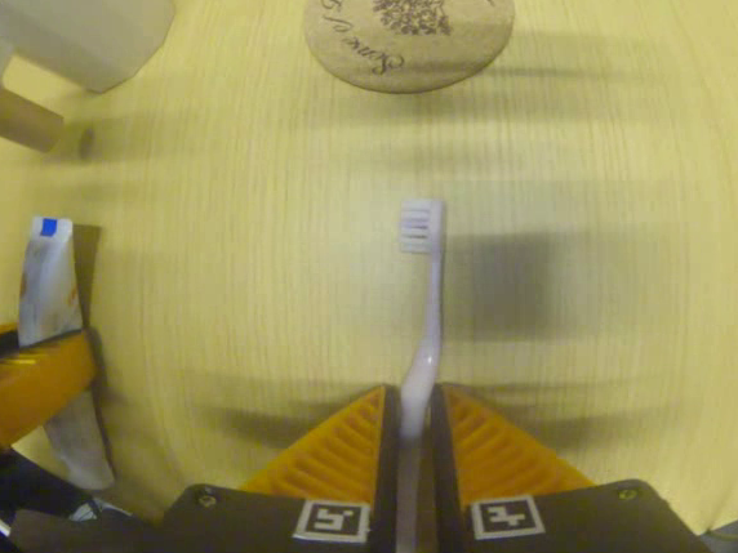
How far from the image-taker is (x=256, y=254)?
0.147 meters

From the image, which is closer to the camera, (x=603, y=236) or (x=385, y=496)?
(x=385, y=496)

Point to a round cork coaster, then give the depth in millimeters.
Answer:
(408, 17), 130 millimeters

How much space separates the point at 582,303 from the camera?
12.9 cm

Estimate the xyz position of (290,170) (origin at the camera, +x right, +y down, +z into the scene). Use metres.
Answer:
(-0.029, -0.042, 0.144)

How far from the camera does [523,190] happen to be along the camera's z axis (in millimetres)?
131

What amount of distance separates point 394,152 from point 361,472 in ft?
0.375

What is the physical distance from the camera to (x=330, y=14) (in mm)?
135

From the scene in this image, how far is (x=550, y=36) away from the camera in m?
0.125

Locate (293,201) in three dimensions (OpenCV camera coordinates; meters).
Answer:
(-0.027, -0.029, 0.144)

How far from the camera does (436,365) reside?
0.449 ft

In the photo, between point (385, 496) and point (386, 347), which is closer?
point (385, 496)

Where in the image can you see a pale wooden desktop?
(618,263)

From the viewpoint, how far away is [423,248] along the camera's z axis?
13.7cm

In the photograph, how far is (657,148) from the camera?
0.120m

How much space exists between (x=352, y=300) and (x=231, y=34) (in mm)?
141

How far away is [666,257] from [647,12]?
0.125 m

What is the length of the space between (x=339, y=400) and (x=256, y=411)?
3.5cm
